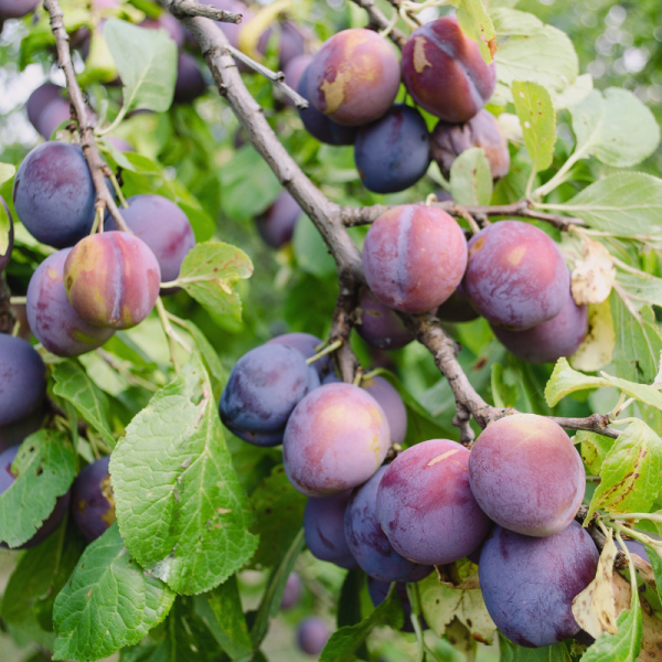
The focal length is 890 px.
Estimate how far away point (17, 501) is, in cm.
35.2
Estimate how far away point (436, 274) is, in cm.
32.4
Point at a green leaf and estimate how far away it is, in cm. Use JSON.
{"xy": [181, 488], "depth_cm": 32.8}
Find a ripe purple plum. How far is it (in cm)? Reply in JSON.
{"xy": [526, 474], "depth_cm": 26.8}
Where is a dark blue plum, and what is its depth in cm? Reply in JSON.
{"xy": [536, 583], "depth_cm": 27.5}
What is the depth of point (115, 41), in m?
0.42
